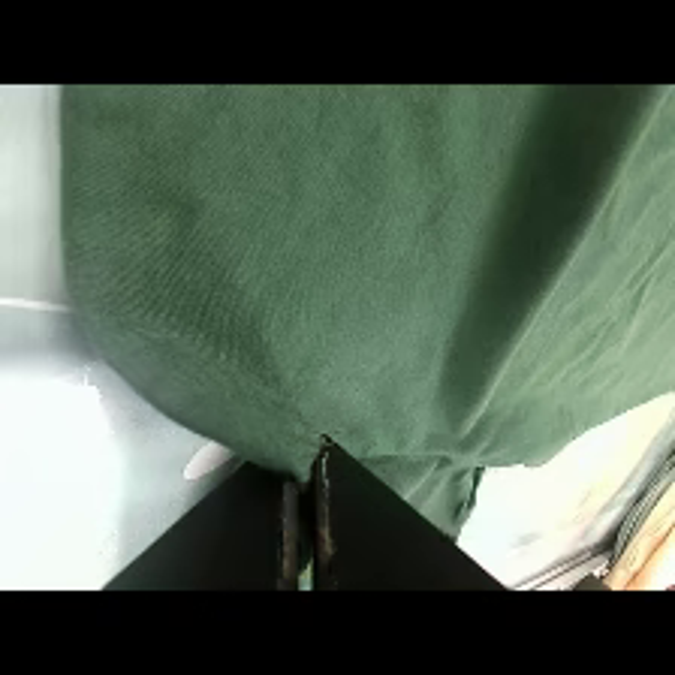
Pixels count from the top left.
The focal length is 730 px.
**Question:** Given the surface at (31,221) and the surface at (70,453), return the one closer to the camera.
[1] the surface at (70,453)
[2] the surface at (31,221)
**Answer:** 2

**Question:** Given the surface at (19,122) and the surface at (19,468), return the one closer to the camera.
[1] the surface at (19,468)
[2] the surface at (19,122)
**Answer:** 2

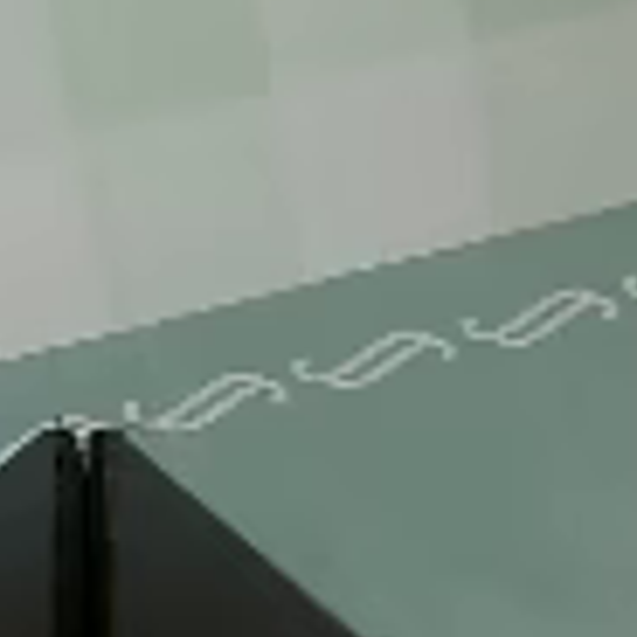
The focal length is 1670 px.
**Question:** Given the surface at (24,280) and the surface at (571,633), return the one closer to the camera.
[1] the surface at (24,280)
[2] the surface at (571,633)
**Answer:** 1

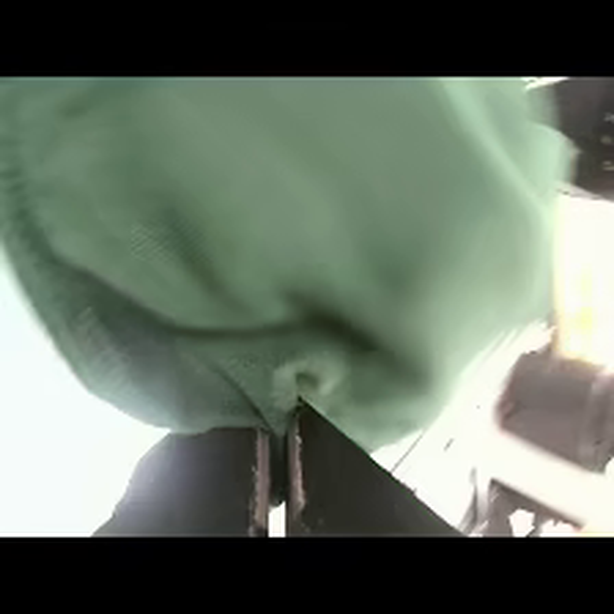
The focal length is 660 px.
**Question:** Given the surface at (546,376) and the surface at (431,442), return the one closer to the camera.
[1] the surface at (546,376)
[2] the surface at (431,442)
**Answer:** 2

